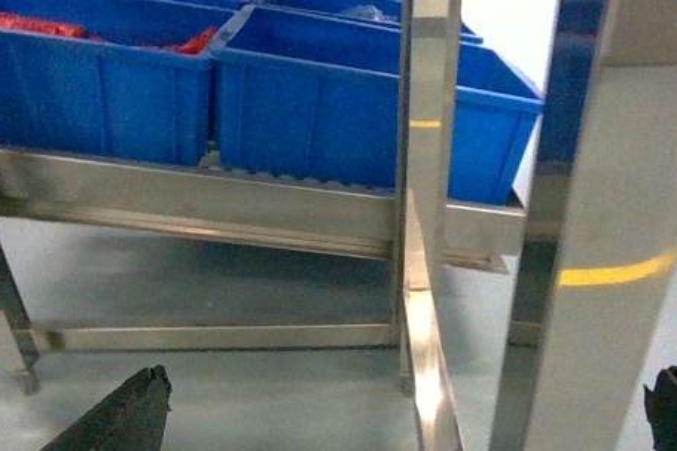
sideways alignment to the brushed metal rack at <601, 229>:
Right 7cm
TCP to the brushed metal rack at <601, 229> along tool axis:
8cm
